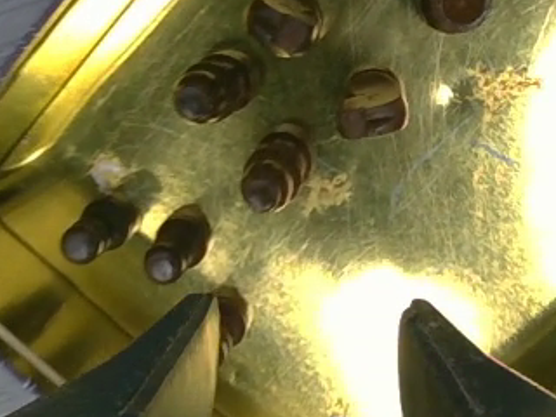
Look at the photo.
Between the spot at pixel (461, 84) and the spot at pixel (211, 360), the more distant from the lens is the spot at pixel (461, 84).
From the lens, the spot at pixel (485, 287) is about 22 cm away.
The z-distance from the camera to the spot at pixel (285, 299) is 23 cm.
Measured from the camera, the spot at pixel (275, 112) is 21 cm away.
Relative to the camera, the spot at pixel (297, 230) sits at a depth of 22 cm.
The distance between the lens and the spot at pixel (183, 92) is 17 cm.
The actual distance between the spot at pixel (275, 112) and the spot at pixel (461, 84) is close to 5 cm.
